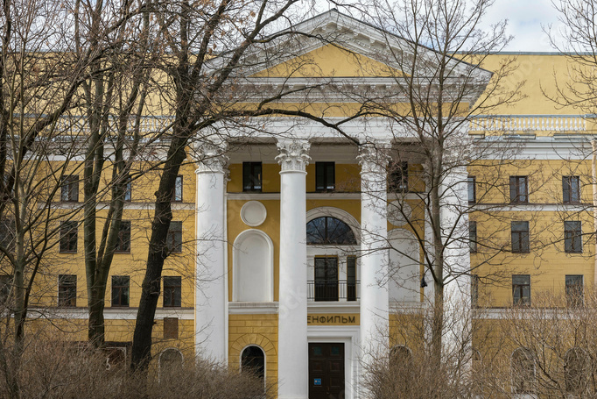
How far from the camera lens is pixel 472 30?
2258 cm

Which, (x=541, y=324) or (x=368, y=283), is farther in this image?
(x=368, y=283)

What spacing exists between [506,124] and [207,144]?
2642 cm

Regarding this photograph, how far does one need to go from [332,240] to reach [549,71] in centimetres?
1531

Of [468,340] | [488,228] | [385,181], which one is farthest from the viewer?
[488,228]

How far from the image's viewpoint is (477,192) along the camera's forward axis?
42272mm

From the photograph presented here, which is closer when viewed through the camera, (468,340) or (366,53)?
(468,340)

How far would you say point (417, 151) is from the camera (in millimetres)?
22319

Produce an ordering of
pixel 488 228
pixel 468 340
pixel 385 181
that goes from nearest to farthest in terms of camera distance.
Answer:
pixel 468 340 → pixel 385 181 → pixel 488 228

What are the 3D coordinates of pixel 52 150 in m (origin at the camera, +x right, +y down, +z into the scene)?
(-3.92, -0.78, 14.38)

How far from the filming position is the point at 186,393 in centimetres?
1722

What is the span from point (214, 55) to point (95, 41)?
560 cm

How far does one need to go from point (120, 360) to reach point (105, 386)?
5.27 metres

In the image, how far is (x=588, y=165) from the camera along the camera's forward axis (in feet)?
135

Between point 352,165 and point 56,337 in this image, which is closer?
point 56,337

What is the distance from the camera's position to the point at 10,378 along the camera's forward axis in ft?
42.7

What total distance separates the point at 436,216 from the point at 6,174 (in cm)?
1217

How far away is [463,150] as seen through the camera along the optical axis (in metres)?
22.6

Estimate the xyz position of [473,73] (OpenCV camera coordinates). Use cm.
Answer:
(635, -458, 3288)

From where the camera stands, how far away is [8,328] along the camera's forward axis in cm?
1422

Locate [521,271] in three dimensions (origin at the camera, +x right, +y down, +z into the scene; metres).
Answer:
(10.31, 3.32, 41.59)

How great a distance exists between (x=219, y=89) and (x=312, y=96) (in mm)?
18754

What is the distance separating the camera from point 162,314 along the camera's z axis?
136ft
